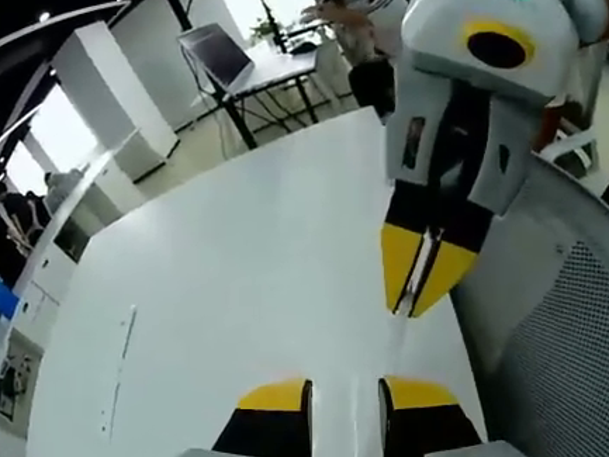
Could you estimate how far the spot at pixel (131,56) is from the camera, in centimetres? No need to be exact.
374

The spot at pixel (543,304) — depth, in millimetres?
184

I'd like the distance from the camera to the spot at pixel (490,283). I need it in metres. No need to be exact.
0.25

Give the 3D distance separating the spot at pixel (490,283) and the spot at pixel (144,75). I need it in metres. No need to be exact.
5.41

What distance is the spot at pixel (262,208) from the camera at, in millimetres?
578

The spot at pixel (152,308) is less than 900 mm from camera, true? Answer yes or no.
Yes

